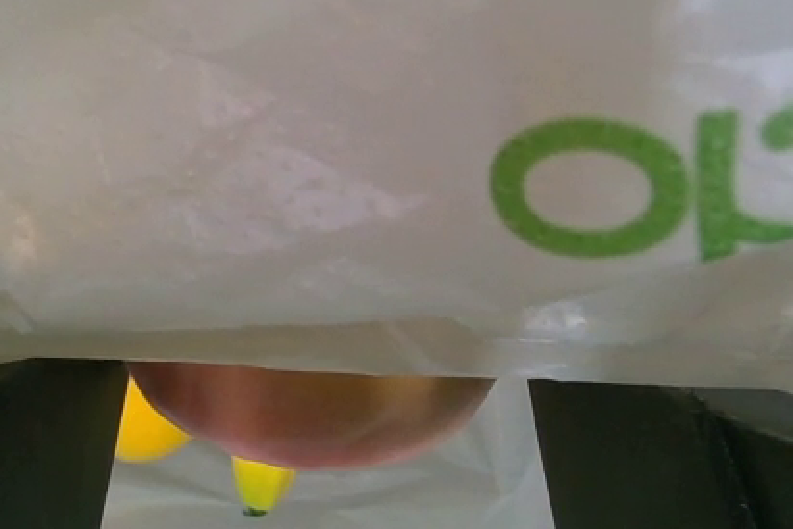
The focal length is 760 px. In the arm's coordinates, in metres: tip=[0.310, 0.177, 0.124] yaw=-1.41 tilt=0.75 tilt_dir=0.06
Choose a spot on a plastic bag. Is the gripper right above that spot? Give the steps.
Plastic bag: pixel (399, 37)
Going straight down, the gripper lands at: (331, 272)
Offset right in the picture ≈ -0.001 m
Offset up in the picture ≈ 0.042 m
Picture right, in the arm's axes = (cos(yaw), sin(yaw)) = (cos(-1.41), sin(-1.41)) = (0.160, -0.987)
Picture up, in the arm's axes = (-sin(yaw), cos(yaw)) = (0.987, 0.160)
Move = offset right × picture right + offset up × picture up = -0.001 × (0.160, -0.987) + 0.042 × (0.987, 0.160) = (0.041, 0.008) m
New position = tip + move = (0.310, 0.177) + (0.041, 0.008) = (0.351, 0.185) m
Distance to move = √(0.041² + 0.008²) = 0.042 m
Lined up (within 0.02 m)? 0.042 ≥ 0.02, so no
